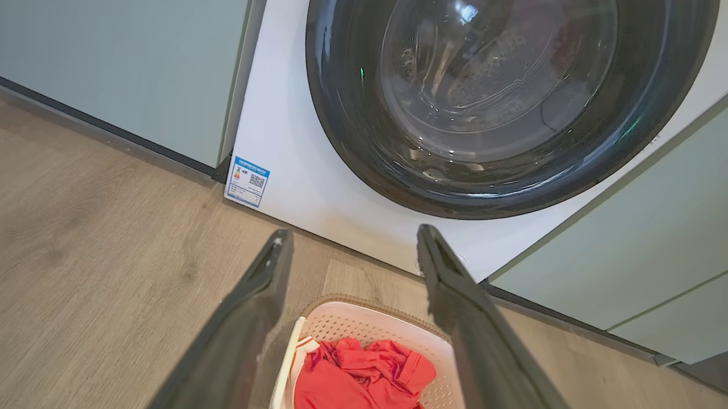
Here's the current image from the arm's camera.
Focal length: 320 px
> From the camera, how far is point [418, 128] (mm)? Answer in JSON.
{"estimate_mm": 493}
> What's the distance to point [359, 48] from the camera position (mm)? Answer in JSON.
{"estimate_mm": 411}
> For point [48, 361] and point [698, 402], which is farther from the camera? Answer in JSON.
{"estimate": "point [698, 402]"}
> Depth to point [328, 0], please. Report lengths in mm. Answer in JSON.
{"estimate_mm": 352}
> depth from camera for point [593, 265]
Report lengths in mm. Answer in JSON.
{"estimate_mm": 674}
> Point [593, 265] and point [698, 402]: distance (mm)? Answer in JSON.
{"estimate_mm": 819}
> distance camera point [115, 141]
Report lengths in mm. Answer in JSON.
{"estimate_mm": 658}
